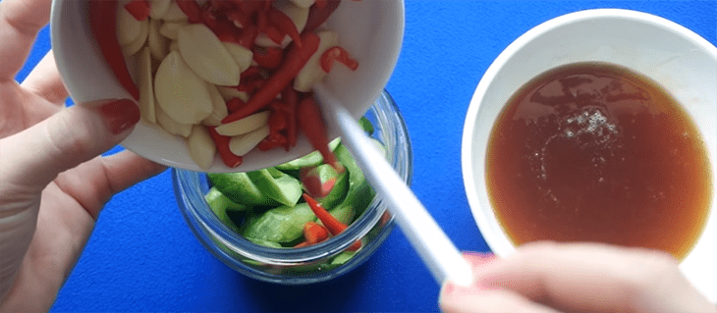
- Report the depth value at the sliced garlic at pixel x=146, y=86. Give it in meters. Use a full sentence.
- The distance from the camera to the sliced garlic at pixel x=146, y=86 comes out to 0.281 metres.
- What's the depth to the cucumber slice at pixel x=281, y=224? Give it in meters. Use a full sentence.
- The cucumber slice at pixel x=281, y=224 lies at roughly 0.354 metres from the camera.
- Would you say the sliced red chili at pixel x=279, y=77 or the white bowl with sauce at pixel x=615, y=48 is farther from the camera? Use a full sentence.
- Given the sliced red chili at pixel x=279, y=77 and the white bowl with sauce at pixel x=615, y=48, the farther one from the lens is the white bowl with sauce.
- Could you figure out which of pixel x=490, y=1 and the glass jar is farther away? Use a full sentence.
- Seen from the camera, of pixel x=490, y=1 and the glass jar the further one is pixel x=490, y=1.
